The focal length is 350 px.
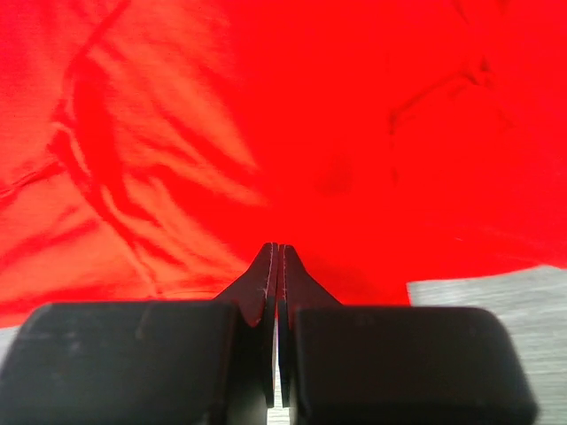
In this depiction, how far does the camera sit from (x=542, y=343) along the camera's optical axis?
0.537ft

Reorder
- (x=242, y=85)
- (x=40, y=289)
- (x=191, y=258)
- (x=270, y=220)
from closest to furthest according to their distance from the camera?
(x=242, y=85)
(x=270, y=220)
(x=191, y=258)
(x=40, y=289)

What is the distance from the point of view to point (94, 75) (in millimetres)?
175

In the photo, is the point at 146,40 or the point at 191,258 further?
the point at 191,258

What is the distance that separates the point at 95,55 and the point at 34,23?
0.137ft

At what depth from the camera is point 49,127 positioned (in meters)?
0.204

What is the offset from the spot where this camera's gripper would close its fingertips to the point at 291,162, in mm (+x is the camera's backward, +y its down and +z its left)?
(-12, -41, -6)

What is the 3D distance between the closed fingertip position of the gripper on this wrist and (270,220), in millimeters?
32

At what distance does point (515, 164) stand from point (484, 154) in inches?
0.44

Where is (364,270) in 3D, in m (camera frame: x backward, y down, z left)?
(-0.171, 0.029, -0.039)

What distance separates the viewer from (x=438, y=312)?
3.5 centimetres

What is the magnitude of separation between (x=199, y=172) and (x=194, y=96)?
3.6 centimetres

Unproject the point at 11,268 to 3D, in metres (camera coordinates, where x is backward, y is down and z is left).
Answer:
(-0.269, 0.044, 0.215)

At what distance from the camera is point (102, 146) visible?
0.602ft

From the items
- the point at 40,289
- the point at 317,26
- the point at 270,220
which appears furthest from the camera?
the point at 40,289

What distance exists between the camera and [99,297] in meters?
0.247

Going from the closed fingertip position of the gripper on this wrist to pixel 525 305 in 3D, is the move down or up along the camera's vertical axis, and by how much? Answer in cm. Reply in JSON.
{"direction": "down", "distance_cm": 2.5}

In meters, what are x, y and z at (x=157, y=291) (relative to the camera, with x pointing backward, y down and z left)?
(-0.220, 0.051, 0.081)

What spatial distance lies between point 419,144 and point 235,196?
3.56 inches

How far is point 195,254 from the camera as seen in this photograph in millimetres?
199

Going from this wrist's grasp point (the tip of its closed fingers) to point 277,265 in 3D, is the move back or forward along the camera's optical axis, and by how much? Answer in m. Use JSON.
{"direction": "back", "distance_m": 0.032}

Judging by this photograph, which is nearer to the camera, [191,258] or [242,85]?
[242,85]

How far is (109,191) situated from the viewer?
0.191 metres

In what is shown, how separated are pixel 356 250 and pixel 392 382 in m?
0.139

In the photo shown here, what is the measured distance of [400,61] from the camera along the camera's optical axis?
0.130 m

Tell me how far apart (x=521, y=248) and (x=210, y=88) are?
0.484 feet

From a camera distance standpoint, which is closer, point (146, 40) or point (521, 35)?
point (521, 35)
